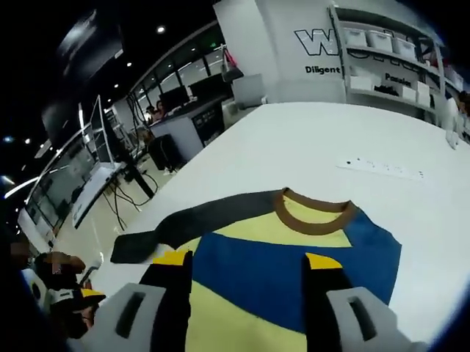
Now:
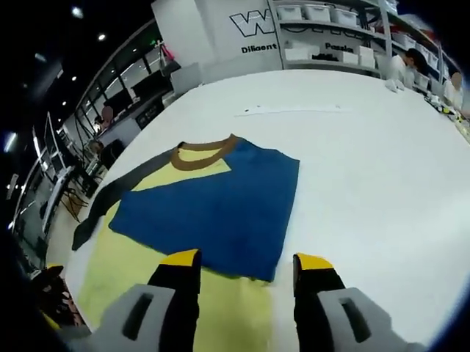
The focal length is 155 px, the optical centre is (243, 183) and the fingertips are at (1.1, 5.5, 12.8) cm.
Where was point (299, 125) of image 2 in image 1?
[398, 198]
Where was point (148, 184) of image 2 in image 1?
[245, 234]
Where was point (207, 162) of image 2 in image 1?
[325, 229]
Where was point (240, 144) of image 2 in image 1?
[358, 214]
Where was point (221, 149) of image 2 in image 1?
[340, 215]
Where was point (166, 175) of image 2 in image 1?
[270, 230]
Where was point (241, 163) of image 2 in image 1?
[360, 240]
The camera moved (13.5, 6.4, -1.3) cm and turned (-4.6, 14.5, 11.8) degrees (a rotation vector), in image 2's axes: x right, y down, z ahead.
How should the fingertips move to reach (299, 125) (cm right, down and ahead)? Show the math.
Same point in image 1: (398, 198)
Lens distortion: significant, but it mostly cancels in the depth
With the camera's turn undone = (398, 198) rotated by (4.6, -14.5, -11.8) degrees = (333, 161)
Parallax in y = 161 - 125 = 36 px
Pixels from centre = 161 - 183 = -22 px
Depth = (focal length · move down - pixels from centre · move ahead) / parallax = (155 · 6.4 - (-22) · (-1.3)) / 36 = (992 - 28.6) / 36 = 963.4 / 36 = 26.8 cm
Right of the camera ≈ 10.6 cm
Down from the camera ≈ -11.0 cm
Offset = (right, down, depth) - fingertips = (10.6, -11.0, 26.8) - (1.1, 5.5, 12.8) = (9.5, -16.5, 14.0) cm
Is that point where the fingertips would close? no
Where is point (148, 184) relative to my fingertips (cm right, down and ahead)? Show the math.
Same point in image 1: (245, 234)
Lens distortion: too large to triangulate
Depth ≈ 25.3 cm
Right of the camera ≈ -17.9 cm
Down from the camera ≈ 0.2 cm
Offset = (right, down, depth) - fingertips = (-17.9, 0.2, 25.3) - (1.1, 5.5, 12.8) = (-19.0, -5.3, 12.5) cm
Is that point where the fingertips would close? no
